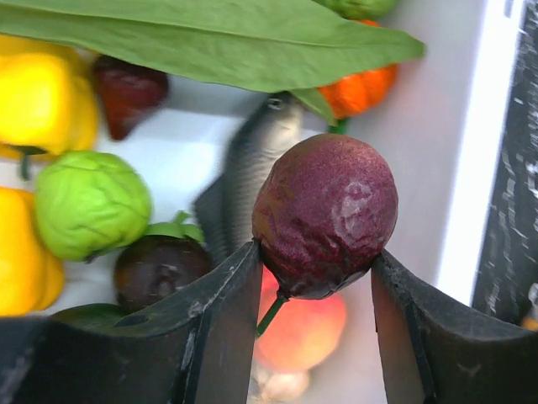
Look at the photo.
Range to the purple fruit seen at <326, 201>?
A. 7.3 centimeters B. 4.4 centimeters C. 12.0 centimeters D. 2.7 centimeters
C. 12.0 centimeters
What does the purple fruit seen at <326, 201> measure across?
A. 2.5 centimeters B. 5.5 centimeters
B. 5.5 centimeters
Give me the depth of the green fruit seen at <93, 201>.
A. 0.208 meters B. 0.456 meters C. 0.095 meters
A. 0.208 meters
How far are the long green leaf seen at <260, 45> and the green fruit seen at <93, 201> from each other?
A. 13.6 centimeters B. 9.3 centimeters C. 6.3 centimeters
A. 13.6 centimeters
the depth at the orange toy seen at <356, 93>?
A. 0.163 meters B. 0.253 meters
B. 0.253 meters
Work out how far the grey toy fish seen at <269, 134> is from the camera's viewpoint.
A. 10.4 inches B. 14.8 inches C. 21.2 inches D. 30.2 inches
A. 10.4 inches
